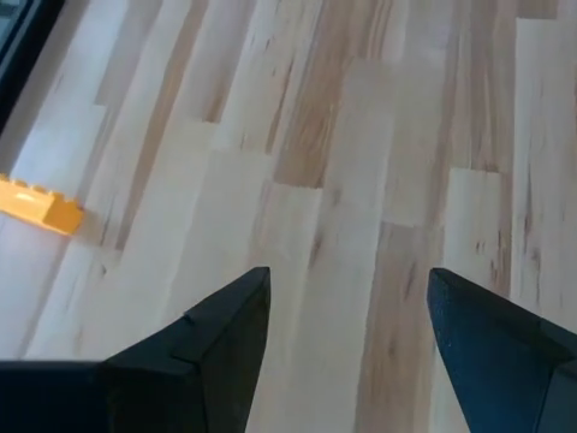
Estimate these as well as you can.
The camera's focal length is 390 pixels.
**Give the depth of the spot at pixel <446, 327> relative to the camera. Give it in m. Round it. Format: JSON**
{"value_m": 0.09}

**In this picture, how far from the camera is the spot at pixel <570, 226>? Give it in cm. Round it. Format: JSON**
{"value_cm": 25}

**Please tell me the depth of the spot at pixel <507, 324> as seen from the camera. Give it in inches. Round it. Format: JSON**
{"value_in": 3}

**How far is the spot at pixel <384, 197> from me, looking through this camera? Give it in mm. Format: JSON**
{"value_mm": 274}

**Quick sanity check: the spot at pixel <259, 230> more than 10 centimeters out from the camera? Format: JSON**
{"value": true}

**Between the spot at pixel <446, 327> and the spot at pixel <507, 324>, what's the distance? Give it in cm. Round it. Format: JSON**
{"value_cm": 2}

